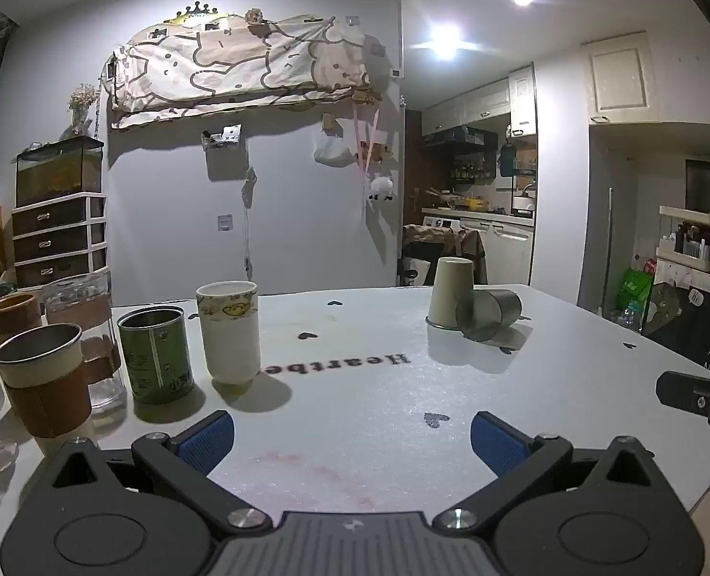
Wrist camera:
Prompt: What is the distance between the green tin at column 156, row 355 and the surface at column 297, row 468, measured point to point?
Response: 17.2 cm

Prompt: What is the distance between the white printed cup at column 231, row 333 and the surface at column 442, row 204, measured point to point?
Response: 322.4 cm

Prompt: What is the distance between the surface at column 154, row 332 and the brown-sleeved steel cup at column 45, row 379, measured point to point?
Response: 12.6 cm

